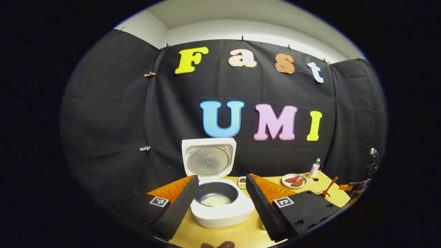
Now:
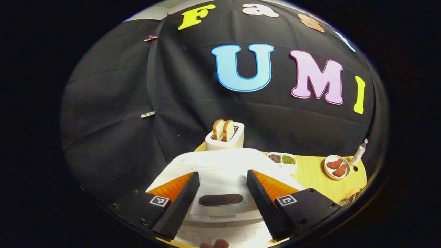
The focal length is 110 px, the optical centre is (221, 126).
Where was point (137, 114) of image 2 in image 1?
[137, 146]
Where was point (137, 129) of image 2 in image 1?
[136, 159]
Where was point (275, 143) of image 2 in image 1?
[244, 171]
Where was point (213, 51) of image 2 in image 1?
[201, 105]
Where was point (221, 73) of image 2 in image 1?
[206, 124]
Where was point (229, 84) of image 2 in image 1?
[211, 132]
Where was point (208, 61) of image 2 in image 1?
[197, 112]
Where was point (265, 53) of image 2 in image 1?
[238, 109]
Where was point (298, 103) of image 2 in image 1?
[258, 144]
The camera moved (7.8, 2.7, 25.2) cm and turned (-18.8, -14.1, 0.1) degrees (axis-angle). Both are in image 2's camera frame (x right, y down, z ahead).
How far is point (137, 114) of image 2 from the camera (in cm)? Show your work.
In image 1: (137, 146)
Lens distortion: too large to triangulate
Estimated depth ≈ 57.4 cm
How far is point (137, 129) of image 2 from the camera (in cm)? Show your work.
In image 1: (136, 159)
Lens distortion: too large to triangulate
Estimated depth ≈ 58.1 cm
